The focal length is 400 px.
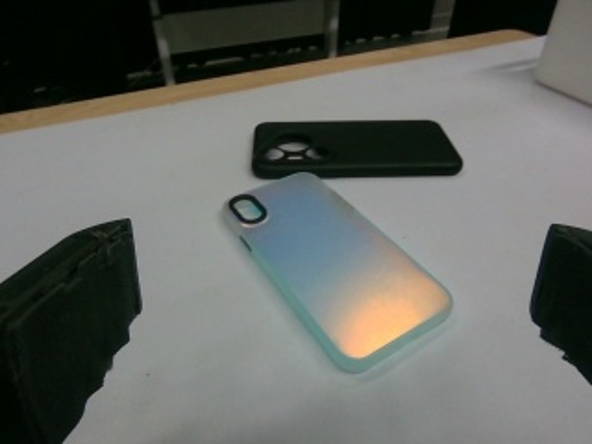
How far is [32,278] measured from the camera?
0.210 ft

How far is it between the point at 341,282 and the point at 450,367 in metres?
0.068

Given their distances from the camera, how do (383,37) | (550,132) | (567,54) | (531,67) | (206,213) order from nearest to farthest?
(206,213), (550,132), (567,54), (531,67), (383,37)

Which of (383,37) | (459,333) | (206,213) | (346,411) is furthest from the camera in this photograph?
(383,37)

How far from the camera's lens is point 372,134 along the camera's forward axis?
13.39 inches

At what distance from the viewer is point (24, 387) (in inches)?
2.24

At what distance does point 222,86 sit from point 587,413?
1.506 feet

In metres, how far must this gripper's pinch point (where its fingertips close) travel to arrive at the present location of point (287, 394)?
0.098

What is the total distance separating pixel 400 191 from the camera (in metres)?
0.297

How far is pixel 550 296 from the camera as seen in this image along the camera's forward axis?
0.083 metres

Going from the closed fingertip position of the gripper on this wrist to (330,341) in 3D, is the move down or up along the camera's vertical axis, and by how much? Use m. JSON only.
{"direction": "down", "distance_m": 0.051}

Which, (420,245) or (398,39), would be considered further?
(398,39)

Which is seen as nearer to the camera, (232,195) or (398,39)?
(232,195)

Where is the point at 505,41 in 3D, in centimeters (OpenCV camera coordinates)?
(31.8, -27.3, 60.2)

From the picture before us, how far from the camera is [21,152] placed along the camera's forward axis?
1.102 ft

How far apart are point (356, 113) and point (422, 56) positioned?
0.803ft

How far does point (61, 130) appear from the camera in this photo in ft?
1.196

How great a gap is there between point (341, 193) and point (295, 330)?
0.403 ft

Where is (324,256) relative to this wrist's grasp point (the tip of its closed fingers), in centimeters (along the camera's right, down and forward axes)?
(0.7, 1.2, 12.2)

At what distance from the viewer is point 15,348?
0.055m

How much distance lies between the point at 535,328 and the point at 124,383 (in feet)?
0.674

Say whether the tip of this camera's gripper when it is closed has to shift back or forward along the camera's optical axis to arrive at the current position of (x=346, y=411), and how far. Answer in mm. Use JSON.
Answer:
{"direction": "forward", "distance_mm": 61}

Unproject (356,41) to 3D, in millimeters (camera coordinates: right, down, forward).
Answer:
(361, -1083, 2404)

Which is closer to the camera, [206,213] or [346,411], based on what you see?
[346,411]

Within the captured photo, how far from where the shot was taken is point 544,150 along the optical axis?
1.123ft

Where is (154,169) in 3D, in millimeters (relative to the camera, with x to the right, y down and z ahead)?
(-112, -42, 317)
